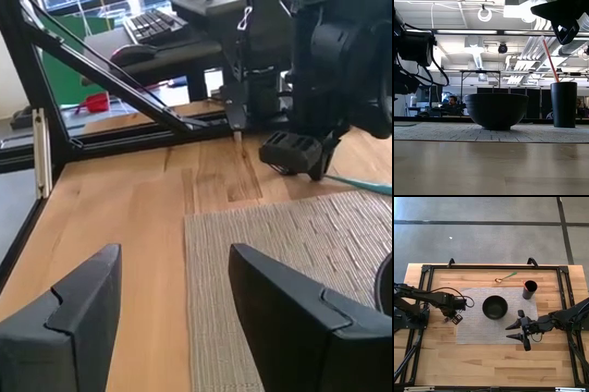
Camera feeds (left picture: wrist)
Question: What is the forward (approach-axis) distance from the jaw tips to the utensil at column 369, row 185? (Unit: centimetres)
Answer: 29.7 cm

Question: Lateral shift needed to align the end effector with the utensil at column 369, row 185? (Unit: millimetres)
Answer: right by 252 mm

